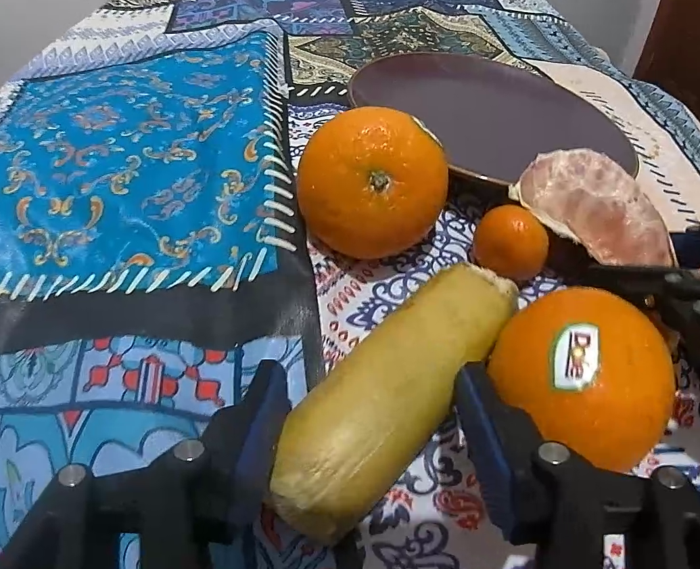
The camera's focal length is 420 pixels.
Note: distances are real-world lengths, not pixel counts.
The straight-line distance between the spot at pixel <274, 94> and the spot at pixel <32, 335> is 200 millimeters.
Of the spot at pixel <32, 335> and the spot at pixel <686, 441>, the one nearer the lens is the spot at pixel <686, 441>.
The straight-line distance between the spot at pixel <231, 101> and the spot at pixel <686, 441> is 302 millimeters.
